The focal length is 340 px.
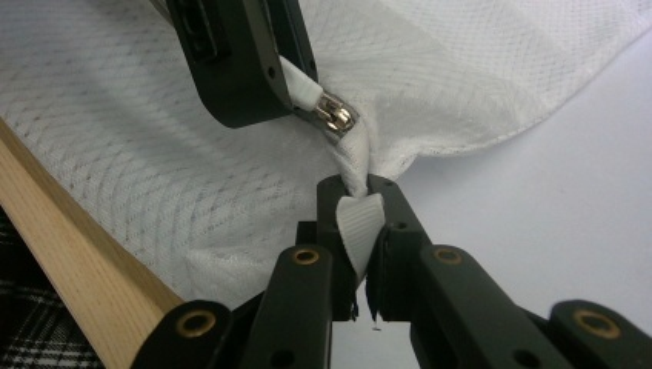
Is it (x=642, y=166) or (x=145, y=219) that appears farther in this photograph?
(x=642, y=166)

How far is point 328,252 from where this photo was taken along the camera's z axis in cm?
7.1

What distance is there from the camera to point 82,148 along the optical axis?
13.1 cm

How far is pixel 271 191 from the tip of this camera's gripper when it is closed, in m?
0.03

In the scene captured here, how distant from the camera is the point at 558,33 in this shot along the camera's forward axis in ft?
0.81

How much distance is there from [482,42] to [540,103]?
0.182 feet

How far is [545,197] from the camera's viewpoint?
0.588 ft

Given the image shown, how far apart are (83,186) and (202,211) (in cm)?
4.6

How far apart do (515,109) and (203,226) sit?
0.592ft

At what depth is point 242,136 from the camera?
0.447 ft

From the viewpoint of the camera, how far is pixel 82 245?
0.439 feet

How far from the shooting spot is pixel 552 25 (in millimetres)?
248

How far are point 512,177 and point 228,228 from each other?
0.15 metres

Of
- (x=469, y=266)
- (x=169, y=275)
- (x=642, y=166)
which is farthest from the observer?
(x=642, y=166)

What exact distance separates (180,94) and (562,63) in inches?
9.72

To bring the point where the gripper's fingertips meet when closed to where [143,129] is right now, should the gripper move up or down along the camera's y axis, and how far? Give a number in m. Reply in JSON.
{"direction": "up", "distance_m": 0.030}

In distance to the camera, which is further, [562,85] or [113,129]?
[562,85]

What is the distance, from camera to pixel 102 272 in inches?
5.19

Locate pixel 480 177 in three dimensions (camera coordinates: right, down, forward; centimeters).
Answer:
(8.1, -0.3, 17.4)

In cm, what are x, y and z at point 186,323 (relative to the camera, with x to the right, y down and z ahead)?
(-2.3, 2.3, 5.4)

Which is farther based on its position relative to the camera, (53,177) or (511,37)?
(511,37)

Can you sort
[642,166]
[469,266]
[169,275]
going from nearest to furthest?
[469,266], [169,275], [642,166]

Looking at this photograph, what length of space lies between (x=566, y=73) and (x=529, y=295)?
0.536ft

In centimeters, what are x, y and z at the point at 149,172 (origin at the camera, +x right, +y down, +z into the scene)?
(-6.6, -0.4, 12.5)

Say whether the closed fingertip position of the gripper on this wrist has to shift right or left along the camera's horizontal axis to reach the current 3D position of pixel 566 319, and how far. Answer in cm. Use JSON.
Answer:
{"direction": "right", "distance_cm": 3.0}

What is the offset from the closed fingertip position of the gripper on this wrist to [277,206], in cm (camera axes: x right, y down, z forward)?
(-2.6, 0.2, 0.7)

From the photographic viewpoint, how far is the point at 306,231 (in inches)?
3.36
